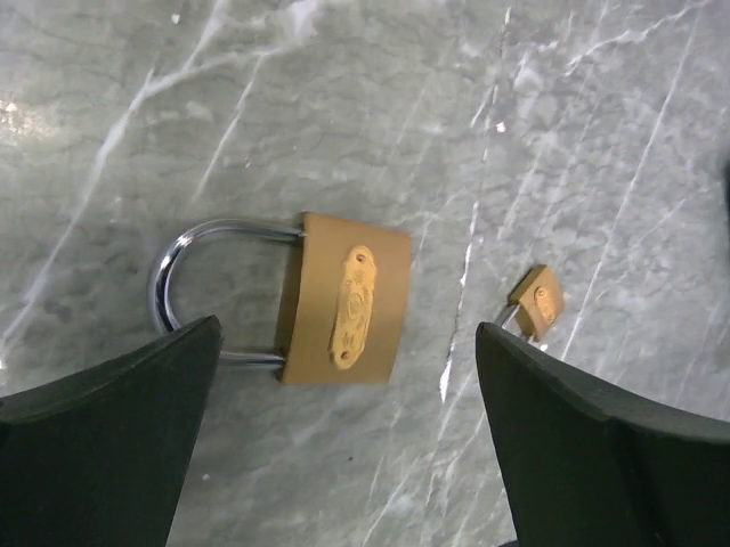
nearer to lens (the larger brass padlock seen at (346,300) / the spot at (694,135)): The larger brass padlock seen at (346,300).
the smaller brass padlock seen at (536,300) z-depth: 0.258 m.
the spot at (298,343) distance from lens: 0.168 m.
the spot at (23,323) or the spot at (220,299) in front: The spot at (23,323).
